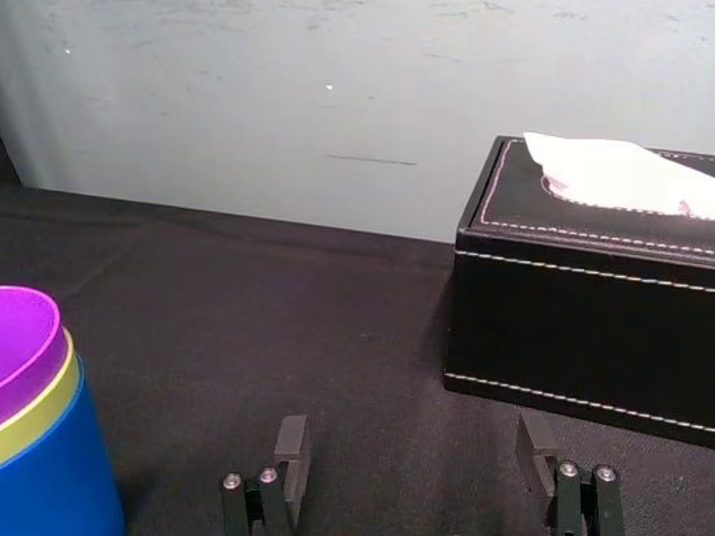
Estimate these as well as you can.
Input: How much distance separates the camera from pixel [451, 455]?
(1) 9.2 in
(2) 4.6 in
Output: 1
Input: So how far away from us is pixel [288, 348] in this picture?
(1) 7.0 in
(2) 11.9 in
Output: 2
Input: How far is it from pixel [285, 119] over to pixel [288, 348]?
(1) 8.9 in
(2) 17.6 in
(3) 6.3 in
(4) 12.5 in
Output: 2
